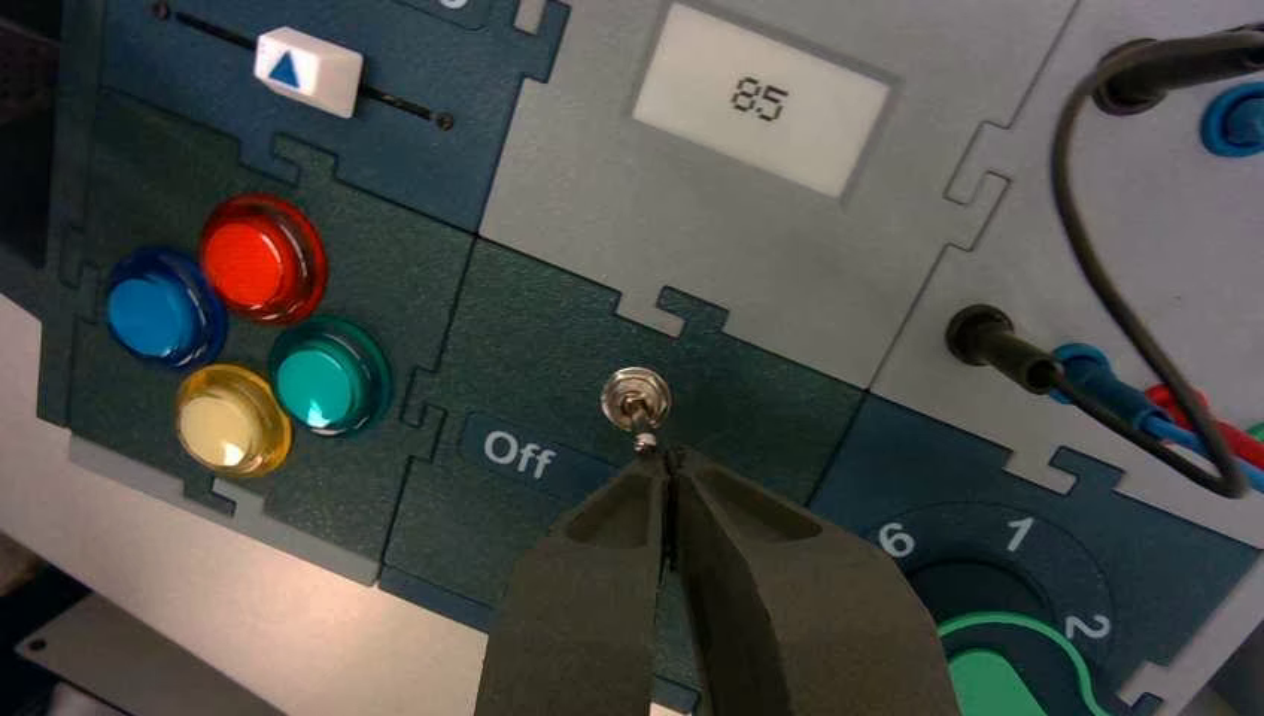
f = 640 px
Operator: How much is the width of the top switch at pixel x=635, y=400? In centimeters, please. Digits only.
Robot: 1.8
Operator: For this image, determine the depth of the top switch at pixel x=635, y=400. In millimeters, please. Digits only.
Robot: 155
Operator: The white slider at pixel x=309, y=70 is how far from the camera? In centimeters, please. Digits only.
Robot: 13.0
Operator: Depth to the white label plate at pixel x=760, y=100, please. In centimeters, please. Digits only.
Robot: 13.5
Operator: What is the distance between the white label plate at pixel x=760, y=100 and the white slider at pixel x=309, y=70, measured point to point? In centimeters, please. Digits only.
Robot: 9.4
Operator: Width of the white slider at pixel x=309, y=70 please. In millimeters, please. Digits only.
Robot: 14
